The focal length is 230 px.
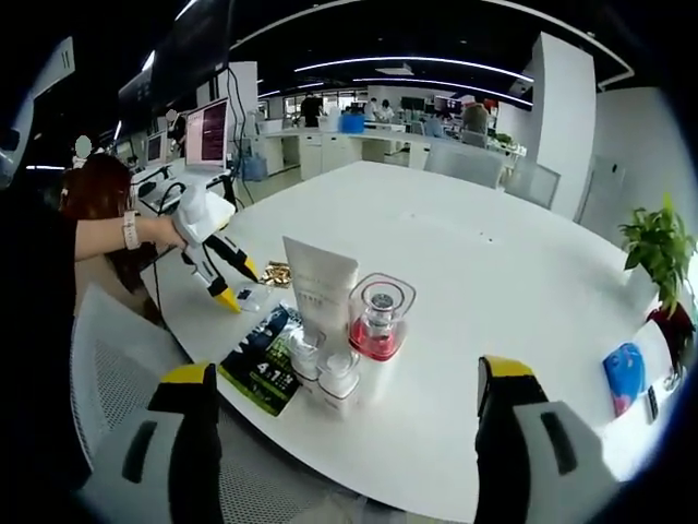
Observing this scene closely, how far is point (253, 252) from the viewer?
0.479 m

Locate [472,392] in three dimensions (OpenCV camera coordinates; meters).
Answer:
(0.157, 0.165, 0.222)

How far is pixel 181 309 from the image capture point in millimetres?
334

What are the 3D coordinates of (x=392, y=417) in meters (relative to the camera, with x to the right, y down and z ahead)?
(0.050, 0.175, 0.210)

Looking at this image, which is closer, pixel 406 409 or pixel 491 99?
pixel 406 409

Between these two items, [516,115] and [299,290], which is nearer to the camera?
[299,290]

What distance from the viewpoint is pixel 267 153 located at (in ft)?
10.875

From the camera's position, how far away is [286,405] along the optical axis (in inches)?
8.74

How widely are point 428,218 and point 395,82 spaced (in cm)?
591.9

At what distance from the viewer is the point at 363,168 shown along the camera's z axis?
1058mm

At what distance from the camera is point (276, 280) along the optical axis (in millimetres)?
404

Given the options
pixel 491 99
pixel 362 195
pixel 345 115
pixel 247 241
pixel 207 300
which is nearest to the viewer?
pixel 207 300

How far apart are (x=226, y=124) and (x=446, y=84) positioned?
5.904 meters

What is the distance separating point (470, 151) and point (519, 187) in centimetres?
84.0

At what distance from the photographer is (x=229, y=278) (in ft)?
1.330

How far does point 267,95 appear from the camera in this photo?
180.64 inches

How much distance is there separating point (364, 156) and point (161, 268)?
10.467 feet
